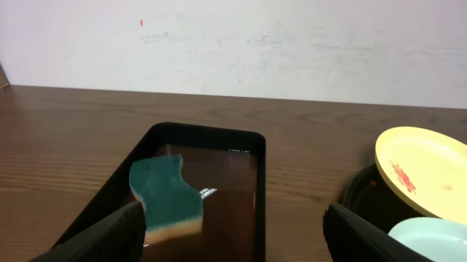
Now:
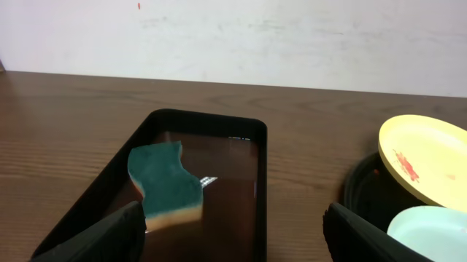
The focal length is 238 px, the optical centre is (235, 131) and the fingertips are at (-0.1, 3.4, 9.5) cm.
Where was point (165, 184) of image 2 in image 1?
[166, 197]
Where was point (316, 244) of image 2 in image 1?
[314, 256]
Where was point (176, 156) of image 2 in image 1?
[177, 168]
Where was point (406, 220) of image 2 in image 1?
[404, 230]
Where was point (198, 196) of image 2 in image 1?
[198, 208]
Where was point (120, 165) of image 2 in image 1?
[121, 178]
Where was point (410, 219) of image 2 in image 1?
[408, 230]
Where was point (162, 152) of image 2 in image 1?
[163, 165]
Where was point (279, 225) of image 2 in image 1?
[277, 238]
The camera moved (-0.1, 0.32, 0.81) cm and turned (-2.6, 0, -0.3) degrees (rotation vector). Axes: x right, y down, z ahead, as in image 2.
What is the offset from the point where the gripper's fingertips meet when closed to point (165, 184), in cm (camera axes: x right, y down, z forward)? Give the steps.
In image 1: (166, 197)
Lens distortion: small
Corrected for the turn = (166, 197) rotated by (2.6, 0, 0.3) degrees = (166, 185)
Shift in x = 166 - 165 = 1 px, too small to triangulate
Estimated depth ~ 27.1 cm
Right of the camera = (x - centre x) * depth / focal length = (165 - 235) * 27.1 / 238 = -8.0 cm
Down from the camera = (y - centre y) * depth / focal length = (184 - 131) * 27.1 / 238 = 6.0 cm
From the fingertips = (right, down, depth) - fingertips = (-8.0, 6.0, 27.1) - (-0.1, 3.4, 9.5) = (-7.9, 2.6, 17.6) cm
Would the fingertips close on that exact spot? no
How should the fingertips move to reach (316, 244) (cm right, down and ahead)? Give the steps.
In image 1: (314, 256)
Lens distortion: small
Corrected for the turn = (314, 256) rotated by (2.6, 0, 0.3) degrees = (312, 243)
Shift in x = 312 - 316 = -4 px, too small to triangulate
Estimated depth ~ 25.4 cm
Right of the camera ~ 8.7 cm
Down from the camera ~ 12.3 cm
From the fingertips = (right, down, depth) - fingertips = (8.7, 12.3, 25.4) - (-0.1, 3.4, 9.5) = (8.8, 8.9, 15.9) cm
Would the fingertips close on that exact spot? no
